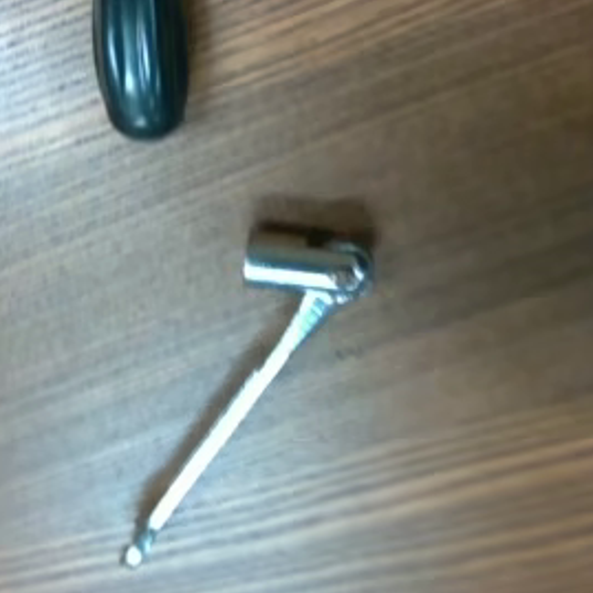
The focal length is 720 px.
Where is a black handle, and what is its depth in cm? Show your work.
Position in the image: (139, 16)
Opposite edges: (96, 7), (182, 5)
Apparent span = √((182 - 96)² + (7 - 5)²) = 86 px
Actual span ≈ 2.0 cm
Depth = focal length × actual span / apparent span = 720 × 2.0 / 86 = 16.7 cm
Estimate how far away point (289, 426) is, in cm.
22.3
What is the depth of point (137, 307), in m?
0.209
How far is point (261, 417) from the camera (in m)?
0.222
